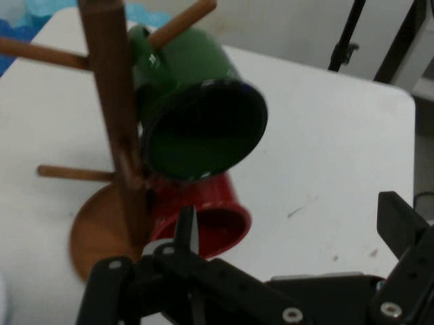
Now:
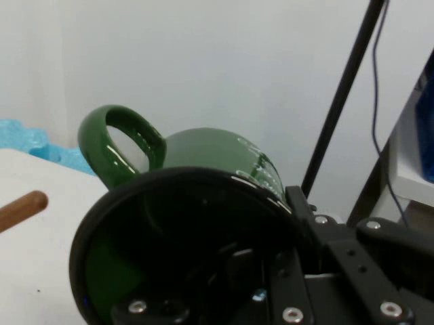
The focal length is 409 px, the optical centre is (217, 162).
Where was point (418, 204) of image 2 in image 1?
out of view
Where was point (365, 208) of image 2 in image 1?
[397, 53]
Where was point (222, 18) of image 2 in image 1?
out of view
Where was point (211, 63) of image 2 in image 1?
out of view
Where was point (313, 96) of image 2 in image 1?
out of view
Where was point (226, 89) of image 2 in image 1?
out of view
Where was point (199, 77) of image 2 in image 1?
out of view
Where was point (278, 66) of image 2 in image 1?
out of view
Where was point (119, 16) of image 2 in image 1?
out of view
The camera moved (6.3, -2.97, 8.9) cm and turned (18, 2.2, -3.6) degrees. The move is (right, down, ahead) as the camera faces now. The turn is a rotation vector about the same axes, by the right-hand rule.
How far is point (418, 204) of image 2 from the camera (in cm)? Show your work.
Same point in image 1: out of view, so can't triangulate
Depth by eye ≈ 98.7 cm
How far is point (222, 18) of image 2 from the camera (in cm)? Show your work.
Same point in image 1: out of view, so can't triangulate
Depth by eye ≈ 82.5 cm
